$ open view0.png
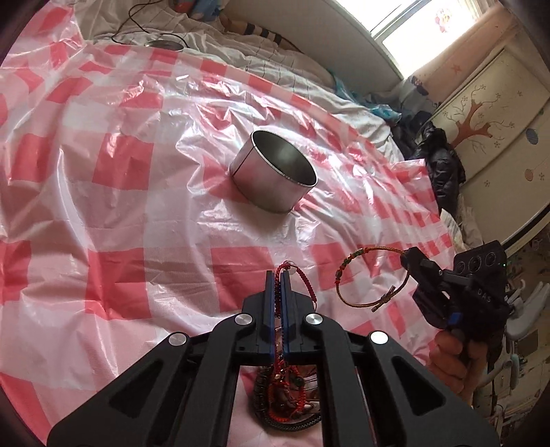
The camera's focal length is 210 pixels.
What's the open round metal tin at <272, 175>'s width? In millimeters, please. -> 90 mm wide.
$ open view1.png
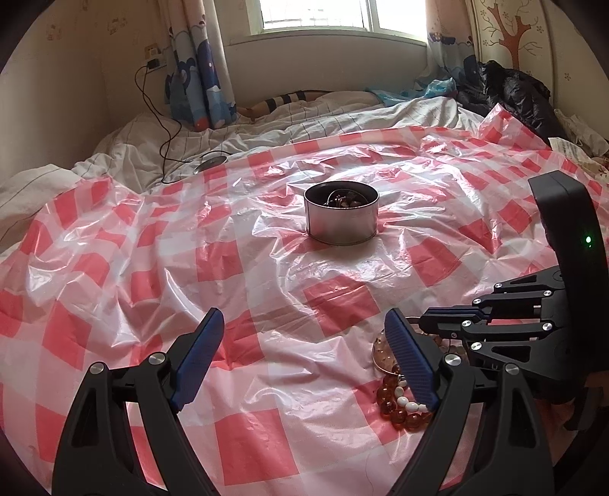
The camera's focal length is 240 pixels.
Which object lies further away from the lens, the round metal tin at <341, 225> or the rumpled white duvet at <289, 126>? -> My answer is the rumpled white duvet.
